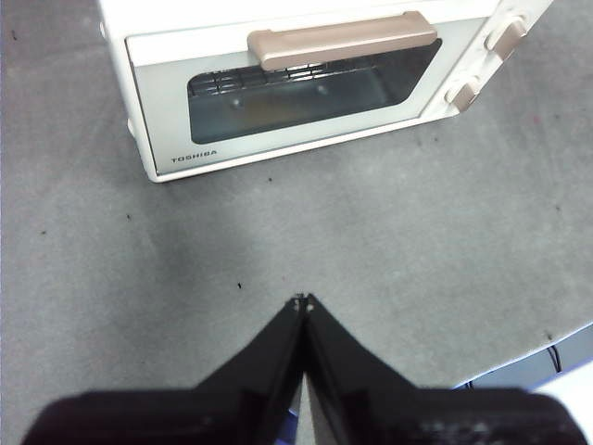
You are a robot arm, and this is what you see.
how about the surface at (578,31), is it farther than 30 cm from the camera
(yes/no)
yes
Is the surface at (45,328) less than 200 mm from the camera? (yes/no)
no
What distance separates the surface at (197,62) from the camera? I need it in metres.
0.276 m
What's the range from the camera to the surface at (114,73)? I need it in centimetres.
45.9 cm
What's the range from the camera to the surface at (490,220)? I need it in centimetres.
47.4 cm
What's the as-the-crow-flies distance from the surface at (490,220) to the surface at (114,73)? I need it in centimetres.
44.5 cm
